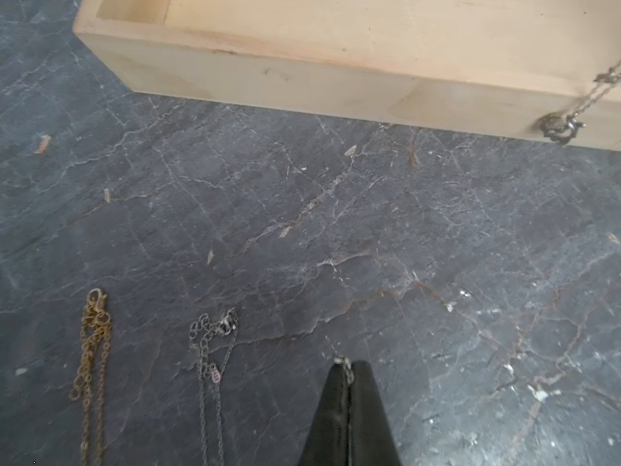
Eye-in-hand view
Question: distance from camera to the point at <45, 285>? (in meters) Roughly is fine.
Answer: Its depth is about 0.14 m.

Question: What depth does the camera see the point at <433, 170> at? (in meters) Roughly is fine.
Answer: I'd estimate 0.14 m.

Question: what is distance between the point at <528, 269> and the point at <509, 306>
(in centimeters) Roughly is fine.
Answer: ~2 cm

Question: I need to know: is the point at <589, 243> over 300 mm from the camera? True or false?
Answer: False.

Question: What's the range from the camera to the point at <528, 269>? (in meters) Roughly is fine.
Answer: 0.13 m.

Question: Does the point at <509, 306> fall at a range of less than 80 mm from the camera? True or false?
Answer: False.

